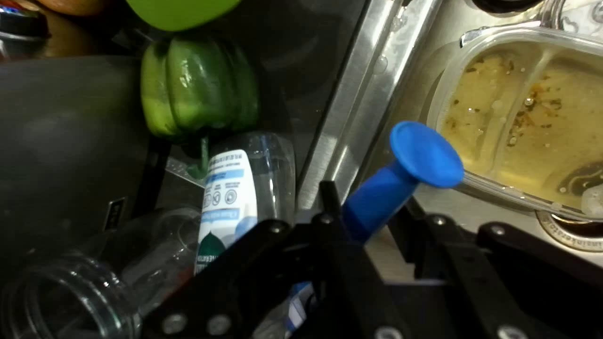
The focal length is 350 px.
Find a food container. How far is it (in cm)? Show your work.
Pixel: (516, 108)
Edges: (515, 27), (515, 202)
Size in the image = 202 - 27 = 175 px
Physical size ≈ 16.1 cm
Distance from the camera = focal length · physical size / size in the image = 350 · 16.1 / 175 = 32.2 cm
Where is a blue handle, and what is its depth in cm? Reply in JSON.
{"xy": [427, 164], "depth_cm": 13.8}
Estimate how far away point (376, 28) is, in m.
0.25
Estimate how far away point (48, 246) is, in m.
0.23
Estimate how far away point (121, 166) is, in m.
0.27
